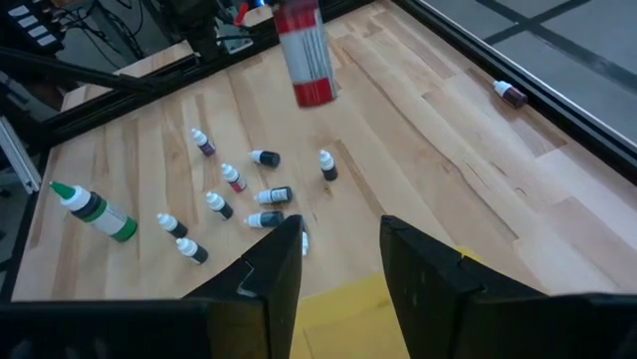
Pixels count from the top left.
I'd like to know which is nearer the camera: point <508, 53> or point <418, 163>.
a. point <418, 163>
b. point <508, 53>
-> a.
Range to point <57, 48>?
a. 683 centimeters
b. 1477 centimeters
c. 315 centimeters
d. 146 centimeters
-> d.
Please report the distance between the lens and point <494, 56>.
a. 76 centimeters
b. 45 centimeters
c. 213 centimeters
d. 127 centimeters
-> b.
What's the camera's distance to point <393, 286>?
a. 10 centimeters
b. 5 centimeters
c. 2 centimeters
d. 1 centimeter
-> a.
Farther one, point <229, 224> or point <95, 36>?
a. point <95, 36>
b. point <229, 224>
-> a.
